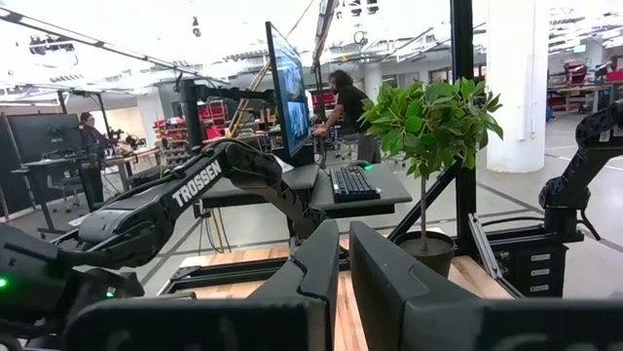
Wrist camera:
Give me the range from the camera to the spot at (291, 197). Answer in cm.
60.9
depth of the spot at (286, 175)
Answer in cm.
128.4
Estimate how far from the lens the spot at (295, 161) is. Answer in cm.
140.1
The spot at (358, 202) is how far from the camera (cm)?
106.8
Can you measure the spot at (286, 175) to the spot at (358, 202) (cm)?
35.2
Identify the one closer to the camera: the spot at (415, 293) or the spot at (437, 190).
spot at (415, 293)
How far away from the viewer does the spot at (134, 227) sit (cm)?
31.9
